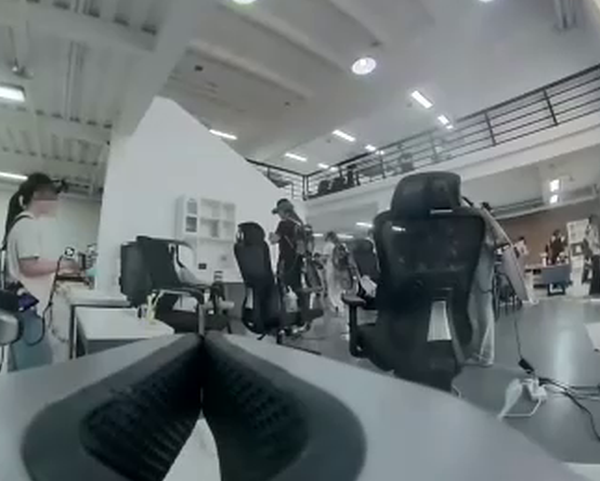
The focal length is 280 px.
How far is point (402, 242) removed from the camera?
1.234 m

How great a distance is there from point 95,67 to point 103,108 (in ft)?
2.467

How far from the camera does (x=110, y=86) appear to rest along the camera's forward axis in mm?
2180

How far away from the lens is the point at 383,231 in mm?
1231

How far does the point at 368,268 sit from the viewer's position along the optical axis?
357.5cm

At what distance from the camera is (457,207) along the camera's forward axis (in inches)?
48.24

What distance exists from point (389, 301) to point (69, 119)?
3938mm

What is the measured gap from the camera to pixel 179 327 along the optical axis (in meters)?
1.568

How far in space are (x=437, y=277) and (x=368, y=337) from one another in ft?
1.347

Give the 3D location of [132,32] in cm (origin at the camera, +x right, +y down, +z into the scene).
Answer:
(-119.9, -163.4, 155.5)

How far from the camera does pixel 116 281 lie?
2.761 metres

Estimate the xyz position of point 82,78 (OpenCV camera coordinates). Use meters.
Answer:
(-2.100, -1.633, 1.959)

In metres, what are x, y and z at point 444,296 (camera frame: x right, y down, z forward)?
(0.611, 0.237, 1.219)

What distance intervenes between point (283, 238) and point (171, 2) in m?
2.725

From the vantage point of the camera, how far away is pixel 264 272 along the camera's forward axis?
220.2 centimetres

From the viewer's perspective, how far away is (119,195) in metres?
2.842
